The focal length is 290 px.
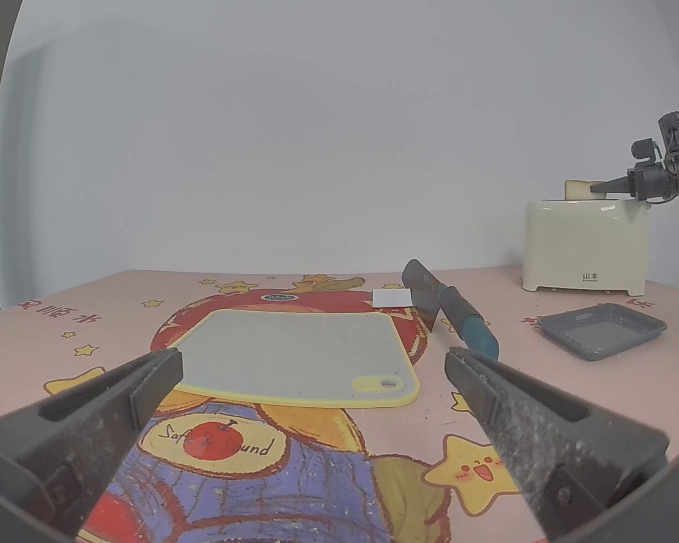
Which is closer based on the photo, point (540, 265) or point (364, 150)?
point (540, 265)

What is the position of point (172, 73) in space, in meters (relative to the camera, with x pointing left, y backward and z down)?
(0.421, -0.538, -0.492)

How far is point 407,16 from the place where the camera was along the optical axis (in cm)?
53.6

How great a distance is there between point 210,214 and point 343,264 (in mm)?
335

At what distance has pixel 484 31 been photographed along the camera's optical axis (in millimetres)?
550

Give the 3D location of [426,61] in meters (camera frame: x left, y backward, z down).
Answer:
(-0.229, -0.567, -0.496)

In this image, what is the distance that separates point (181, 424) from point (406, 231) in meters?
0.576

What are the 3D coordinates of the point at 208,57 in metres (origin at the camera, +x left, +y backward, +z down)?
(0.321, -0.536, -0.524)

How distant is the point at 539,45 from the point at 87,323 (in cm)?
118.4

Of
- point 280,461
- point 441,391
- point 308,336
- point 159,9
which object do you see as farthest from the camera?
point 159,9

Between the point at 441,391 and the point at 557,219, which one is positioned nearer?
the point at 441,391

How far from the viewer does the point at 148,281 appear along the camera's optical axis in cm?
55.3

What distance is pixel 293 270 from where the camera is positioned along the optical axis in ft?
2.163

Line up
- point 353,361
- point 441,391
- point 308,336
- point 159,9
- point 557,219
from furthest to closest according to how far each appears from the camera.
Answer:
point 159,9, point 557,219, point 308,336, point 353,361, point 441,391

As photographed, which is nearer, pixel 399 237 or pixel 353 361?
pixel 353 361

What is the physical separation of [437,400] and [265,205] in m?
0.533

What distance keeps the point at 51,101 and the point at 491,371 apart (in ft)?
3.817

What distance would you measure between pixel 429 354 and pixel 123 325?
38.8 cm

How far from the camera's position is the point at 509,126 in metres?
0.610

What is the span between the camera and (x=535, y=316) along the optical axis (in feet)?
1.222

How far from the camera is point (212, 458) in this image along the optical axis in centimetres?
16.2

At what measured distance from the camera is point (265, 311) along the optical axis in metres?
0.423

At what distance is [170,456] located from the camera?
0.154 meters
